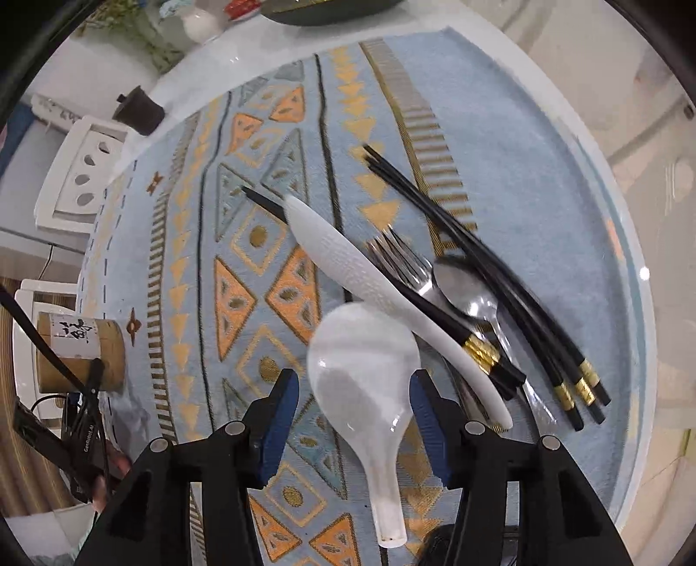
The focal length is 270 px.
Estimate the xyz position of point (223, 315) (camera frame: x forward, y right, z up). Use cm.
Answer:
(20.2, -10.3, -0.6)

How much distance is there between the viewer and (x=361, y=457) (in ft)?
0.502

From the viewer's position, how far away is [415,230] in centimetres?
16.7

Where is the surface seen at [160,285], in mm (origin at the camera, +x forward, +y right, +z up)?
(231, -199, 24)

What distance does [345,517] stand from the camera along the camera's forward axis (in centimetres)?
15.6

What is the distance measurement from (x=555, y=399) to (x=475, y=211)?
0.439 ft

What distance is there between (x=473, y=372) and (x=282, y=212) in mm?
175

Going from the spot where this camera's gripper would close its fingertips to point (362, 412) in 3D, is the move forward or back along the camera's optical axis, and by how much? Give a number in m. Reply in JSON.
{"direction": "forward", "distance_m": 0.027}

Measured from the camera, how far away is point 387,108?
0.178 metres

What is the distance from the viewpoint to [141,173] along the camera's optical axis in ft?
1.006

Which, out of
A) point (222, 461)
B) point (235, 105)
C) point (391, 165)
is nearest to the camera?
point (222, 461)

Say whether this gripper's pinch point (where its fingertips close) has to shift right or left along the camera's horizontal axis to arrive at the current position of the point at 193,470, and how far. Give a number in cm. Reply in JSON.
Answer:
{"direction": "left", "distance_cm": 5.0}

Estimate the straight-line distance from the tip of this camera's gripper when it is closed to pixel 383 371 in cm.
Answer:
3.2

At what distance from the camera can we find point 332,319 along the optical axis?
6.57 inches

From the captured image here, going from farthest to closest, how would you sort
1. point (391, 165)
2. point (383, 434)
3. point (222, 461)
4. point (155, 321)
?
point (155, 321), point (391, 165), point (383, 434), point (222, 461)

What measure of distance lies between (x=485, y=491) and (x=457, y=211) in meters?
0.159

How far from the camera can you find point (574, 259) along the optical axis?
0.129m

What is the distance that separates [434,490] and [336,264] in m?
0.161

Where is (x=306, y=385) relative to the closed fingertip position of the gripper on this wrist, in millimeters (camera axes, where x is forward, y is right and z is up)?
(46, -30, -16)

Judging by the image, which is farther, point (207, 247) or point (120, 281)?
point (120, 281)

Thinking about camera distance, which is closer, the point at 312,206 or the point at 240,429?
the point at 240,429

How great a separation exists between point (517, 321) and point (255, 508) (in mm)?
250

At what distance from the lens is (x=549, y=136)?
5.33 inches

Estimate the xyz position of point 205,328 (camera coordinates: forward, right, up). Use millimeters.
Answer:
(206, -124, -17)

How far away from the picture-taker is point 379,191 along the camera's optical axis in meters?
0.176

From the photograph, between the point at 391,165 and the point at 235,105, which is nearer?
the point at 391,165

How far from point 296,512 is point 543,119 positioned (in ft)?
1.248
